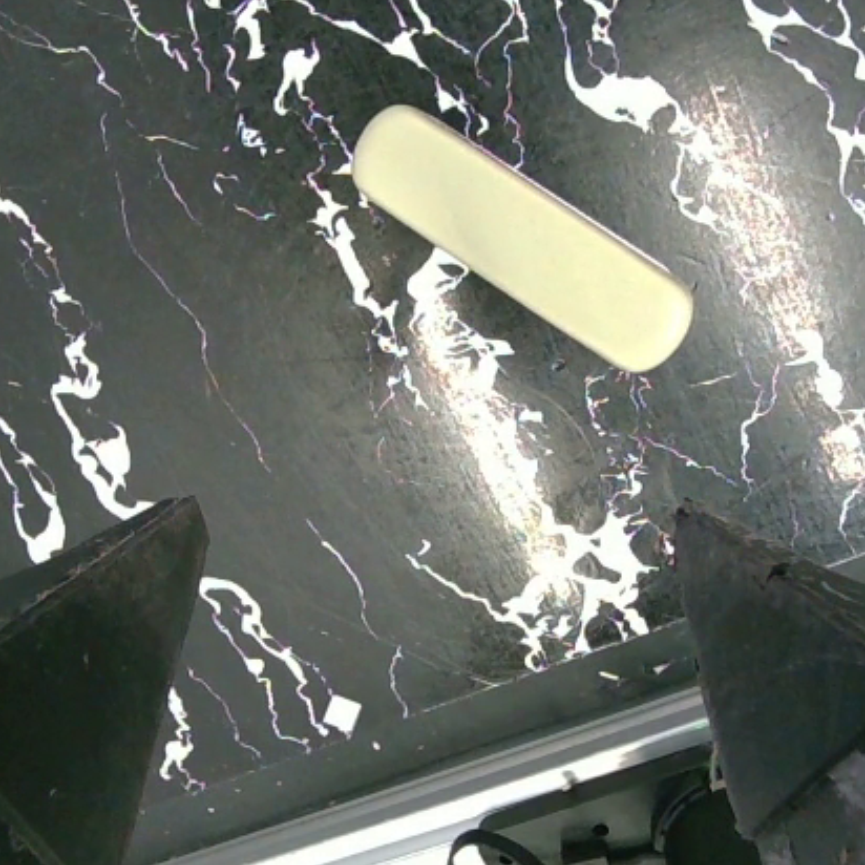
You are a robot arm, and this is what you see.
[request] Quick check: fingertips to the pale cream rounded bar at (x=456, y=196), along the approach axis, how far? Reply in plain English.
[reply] The pale cream rounded bar: 10.7 cm.
